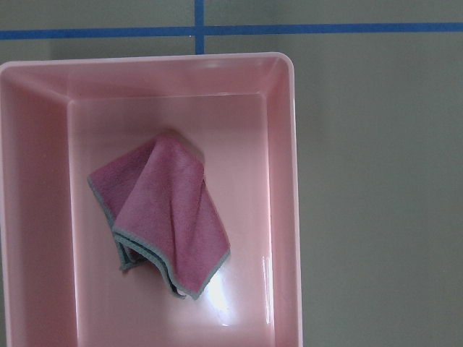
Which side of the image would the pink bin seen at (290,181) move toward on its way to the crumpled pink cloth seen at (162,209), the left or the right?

Left

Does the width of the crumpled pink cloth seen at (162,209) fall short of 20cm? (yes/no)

Yes

